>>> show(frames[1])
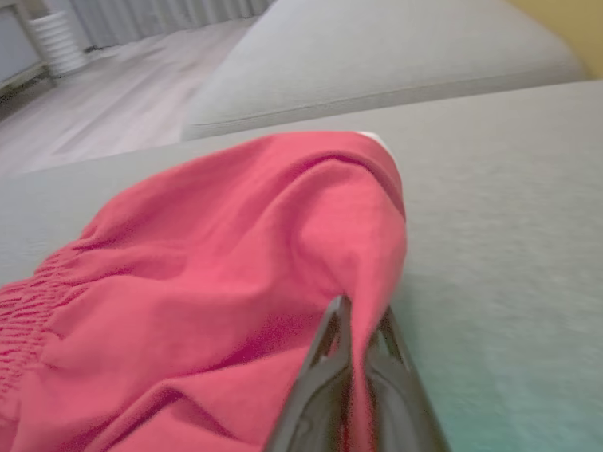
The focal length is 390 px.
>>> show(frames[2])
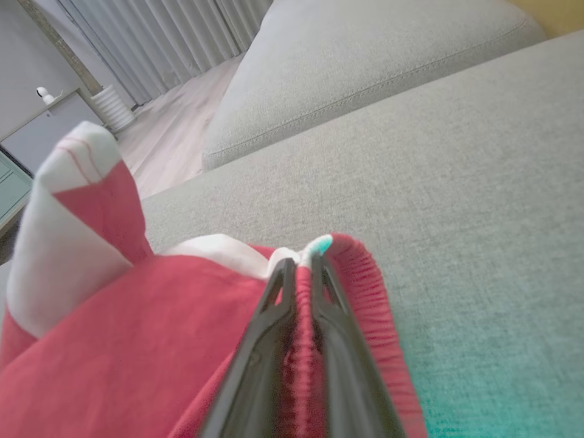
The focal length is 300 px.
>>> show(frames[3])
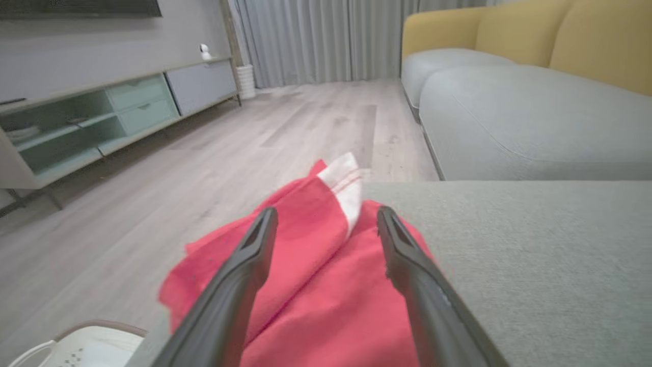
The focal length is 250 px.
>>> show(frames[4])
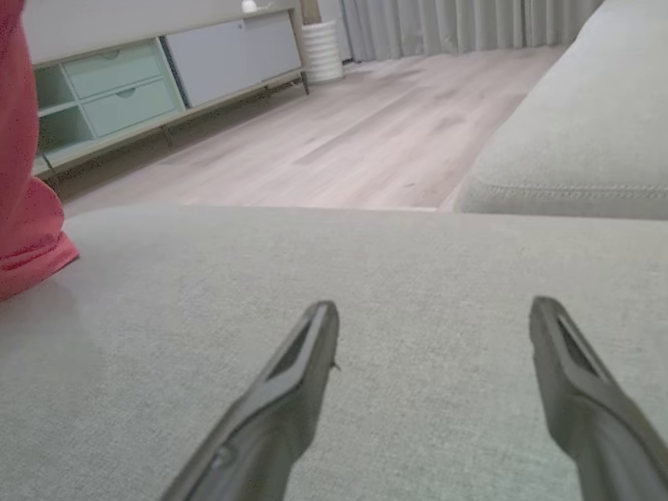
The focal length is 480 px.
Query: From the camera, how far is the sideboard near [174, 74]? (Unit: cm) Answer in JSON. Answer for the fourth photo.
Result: {"answer_cm": 233.0}
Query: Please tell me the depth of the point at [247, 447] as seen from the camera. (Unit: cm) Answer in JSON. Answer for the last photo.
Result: {"answer_cm": 7.4}
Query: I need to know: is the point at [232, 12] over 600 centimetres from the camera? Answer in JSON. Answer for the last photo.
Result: {"answer": false}
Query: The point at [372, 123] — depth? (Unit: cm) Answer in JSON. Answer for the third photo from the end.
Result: {"answer_cm": 25.2}
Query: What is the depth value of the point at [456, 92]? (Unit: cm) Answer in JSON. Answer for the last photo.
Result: {"answer_cm": 240.4}
